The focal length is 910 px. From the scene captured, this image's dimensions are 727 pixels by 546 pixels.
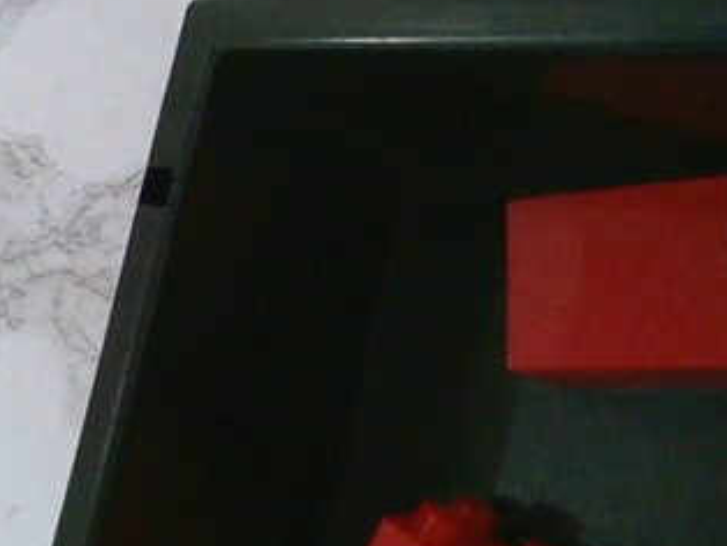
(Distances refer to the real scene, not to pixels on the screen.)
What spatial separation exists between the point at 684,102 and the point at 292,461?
106 millimetres

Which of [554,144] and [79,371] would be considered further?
[79,371]

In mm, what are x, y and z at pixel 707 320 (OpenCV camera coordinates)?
(54, 8, 152)

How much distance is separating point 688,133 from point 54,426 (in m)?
0.195

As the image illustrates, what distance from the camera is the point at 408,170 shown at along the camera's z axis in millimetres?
201

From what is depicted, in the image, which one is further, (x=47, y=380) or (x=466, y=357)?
(x=47, y=380)

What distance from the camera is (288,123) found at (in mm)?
170

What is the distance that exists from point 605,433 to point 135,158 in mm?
156

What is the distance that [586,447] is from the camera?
18.9cm

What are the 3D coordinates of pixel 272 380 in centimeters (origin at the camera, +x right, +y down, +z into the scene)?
(-1.9, 2.2, 18.2)

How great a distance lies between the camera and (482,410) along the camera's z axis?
20.0 cm

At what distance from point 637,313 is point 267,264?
0.218 feet

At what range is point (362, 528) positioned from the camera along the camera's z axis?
207mm

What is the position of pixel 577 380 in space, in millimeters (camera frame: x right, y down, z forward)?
(39, 20, 175)

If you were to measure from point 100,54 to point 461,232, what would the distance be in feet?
0.472

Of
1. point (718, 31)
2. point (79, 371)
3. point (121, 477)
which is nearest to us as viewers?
point (718, 31)

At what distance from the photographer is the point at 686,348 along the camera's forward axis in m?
0.153

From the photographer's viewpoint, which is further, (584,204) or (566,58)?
(584,204)

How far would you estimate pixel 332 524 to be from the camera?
0.210 metres

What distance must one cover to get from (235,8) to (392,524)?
99mm

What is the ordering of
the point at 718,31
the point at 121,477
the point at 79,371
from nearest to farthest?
the point at 718,31 → the point at 121,477 → the point at 79,371

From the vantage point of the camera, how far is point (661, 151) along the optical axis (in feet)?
0.509

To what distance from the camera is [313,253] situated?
188 millimetres
